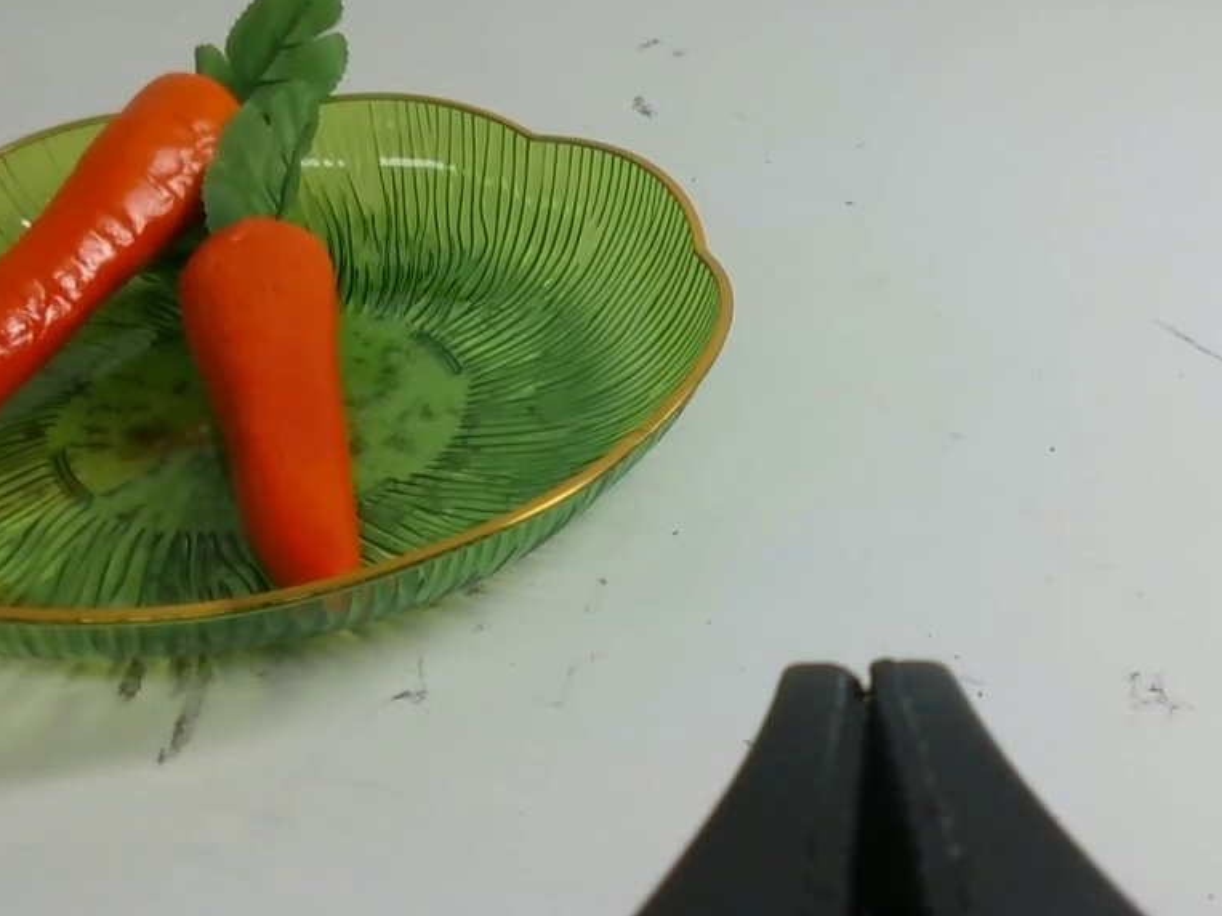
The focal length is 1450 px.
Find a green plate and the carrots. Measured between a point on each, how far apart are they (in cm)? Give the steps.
Green plate: pixel (532, 257), depth ≈ 44.8 cm
Carrots: pixel (58, 263), depth ≈ 37.8 cm
Difference in the image plane ≈ 10.9 cm
Depth difference = 44.8 − 37.8 = 7.0 cm
Distance = √(difference in the image plane² + depth difference²) = √(10.9² + 7.0²) = 13.0 cm
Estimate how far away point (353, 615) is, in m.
0.304
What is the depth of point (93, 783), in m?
0.293
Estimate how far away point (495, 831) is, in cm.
28.9
